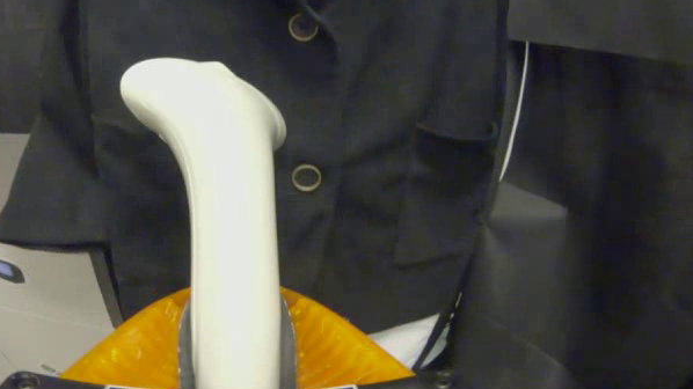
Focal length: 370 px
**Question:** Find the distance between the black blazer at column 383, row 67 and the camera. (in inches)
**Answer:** 11.1

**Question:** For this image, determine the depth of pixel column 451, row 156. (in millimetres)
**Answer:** 316

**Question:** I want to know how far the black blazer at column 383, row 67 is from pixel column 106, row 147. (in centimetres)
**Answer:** 23.1

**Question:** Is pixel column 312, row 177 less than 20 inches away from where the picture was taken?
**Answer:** Yes.

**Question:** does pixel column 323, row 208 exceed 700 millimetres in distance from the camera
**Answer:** No.

